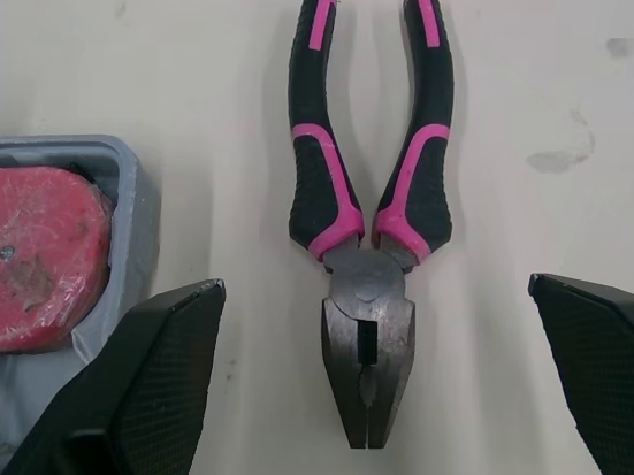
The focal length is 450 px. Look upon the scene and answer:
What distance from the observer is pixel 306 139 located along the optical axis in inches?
5.89

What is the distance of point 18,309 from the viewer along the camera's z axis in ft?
0.436

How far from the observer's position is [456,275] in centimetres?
14.8

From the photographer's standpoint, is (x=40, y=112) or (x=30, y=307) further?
(x=40, y=112)

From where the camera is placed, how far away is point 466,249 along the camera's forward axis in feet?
0.494

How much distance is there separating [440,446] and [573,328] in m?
0.066

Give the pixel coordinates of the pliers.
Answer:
(360,283)

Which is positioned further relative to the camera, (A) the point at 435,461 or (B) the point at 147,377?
(A) the point at 435,461

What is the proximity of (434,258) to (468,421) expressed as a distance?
0.172 feet

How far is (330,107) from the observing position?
174mm

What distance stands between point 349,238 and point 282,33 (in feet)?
0.340

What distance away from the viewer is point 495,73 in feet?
0.569

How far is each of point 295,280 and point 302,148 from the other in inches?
1.72

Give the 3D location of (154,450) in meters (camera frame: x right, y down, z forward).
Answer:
(-0.024, 0.031, 0.065)

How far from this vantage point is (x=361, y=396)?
4.85 inches

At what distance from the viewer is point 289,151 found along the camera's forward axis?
0.556 ft

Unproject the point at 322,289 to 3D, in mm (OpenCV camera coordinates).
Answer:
(2, 17, 150)

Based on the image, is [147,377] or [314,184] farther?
[314,184]
